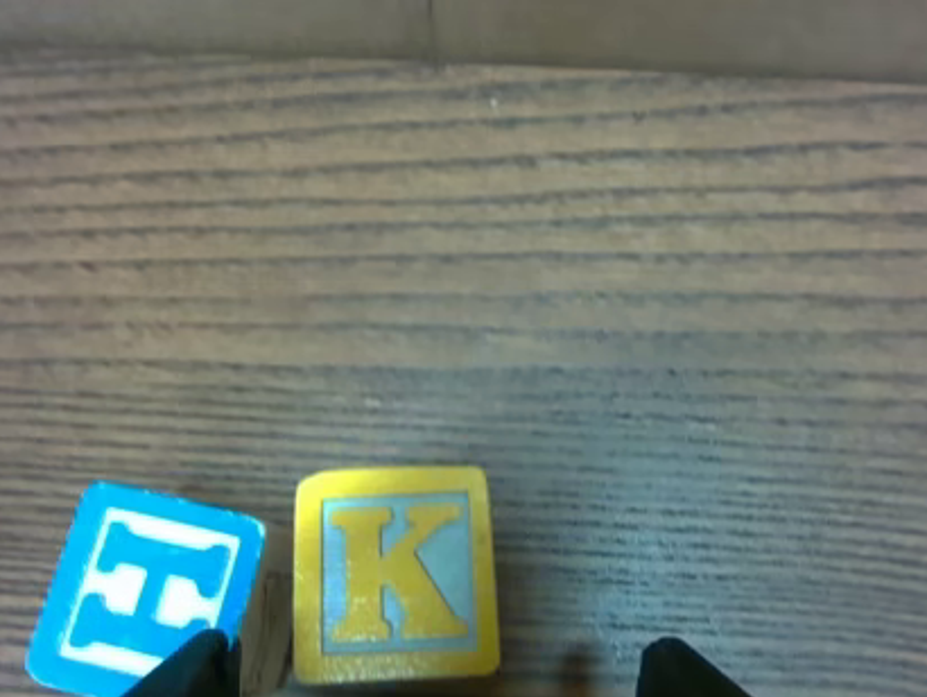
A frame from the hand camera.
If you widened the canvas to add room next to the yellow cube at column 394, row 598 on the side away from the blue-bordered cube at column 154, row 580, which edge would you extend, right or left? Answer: right
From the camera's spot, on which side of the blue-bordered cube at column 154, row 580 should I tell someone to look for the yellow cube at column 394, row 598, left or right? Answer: right
